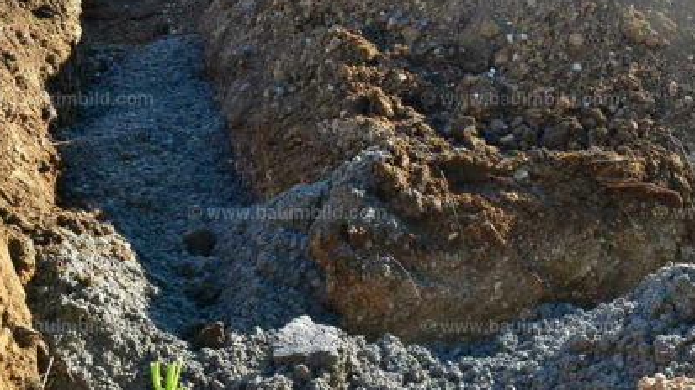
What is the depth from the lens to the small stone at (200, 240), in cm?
530.9
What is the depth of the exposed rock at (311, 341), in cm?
430.5
